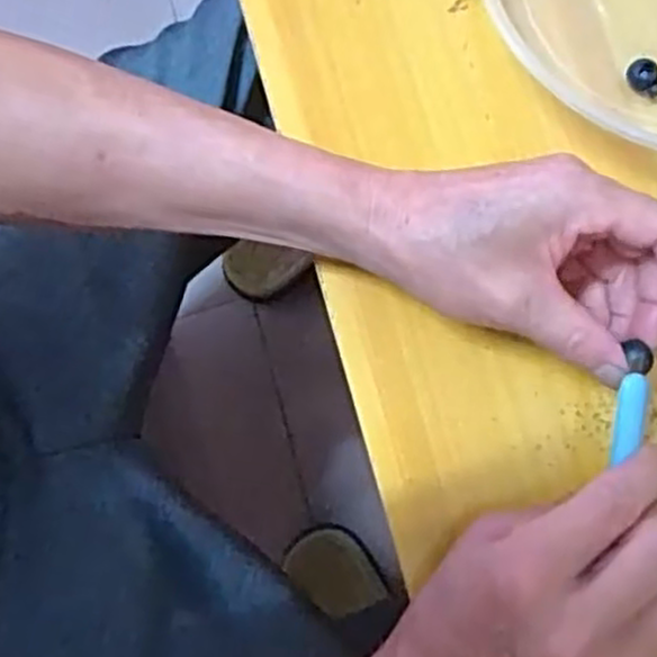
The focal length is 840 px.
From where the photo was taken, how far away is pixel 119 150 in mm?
353

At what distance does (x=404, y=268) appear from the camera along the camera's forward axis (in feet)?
1.11

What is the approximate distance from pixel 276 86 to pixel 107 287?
193 mm

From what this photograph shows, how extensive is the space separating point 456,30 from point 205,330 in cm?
56.6

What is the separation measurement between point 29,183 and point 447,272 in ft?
0.58

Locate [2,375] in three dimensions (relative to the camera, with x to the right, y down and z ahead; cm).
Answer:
(-18.8, 2.4, 52.4)

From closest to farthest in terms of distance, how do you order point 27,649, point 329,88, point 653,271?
point 653,271
point 329,88
point 27,649

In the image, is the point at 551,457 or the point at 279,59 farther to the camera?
the point at 279,59

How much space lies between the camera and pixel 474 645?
1.004ft

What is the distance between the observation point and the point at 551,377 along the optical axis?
37.8 cm

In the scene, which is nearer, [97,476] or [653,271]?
[653,271]

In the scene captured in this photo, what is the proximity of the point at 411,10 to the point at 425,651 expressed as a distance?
0.29 meters

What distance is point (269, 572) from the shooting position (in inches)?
20.26

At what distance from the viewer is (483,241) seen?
323 mm

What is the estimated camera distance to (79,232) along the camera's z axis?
544 mm

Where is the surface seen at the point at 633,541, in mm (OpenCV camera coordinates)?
(111, 76, 304)

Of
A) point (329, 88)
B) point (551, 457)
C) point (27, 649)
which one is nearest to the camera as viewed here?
point (551, 457)

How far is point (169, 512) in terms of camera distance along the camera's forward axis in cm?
51.4

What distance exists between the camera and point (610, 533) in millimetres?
305

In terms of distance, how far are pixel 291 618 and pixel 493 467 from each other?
0.19 meters

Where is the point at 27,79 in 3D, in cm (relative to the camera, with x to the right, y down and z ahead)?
(-12.3, -10.3, 35.1)

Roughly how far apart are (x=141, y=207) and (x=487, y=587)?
205 millimetres

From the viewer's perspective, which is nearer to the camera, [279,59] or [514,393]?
[514,393]
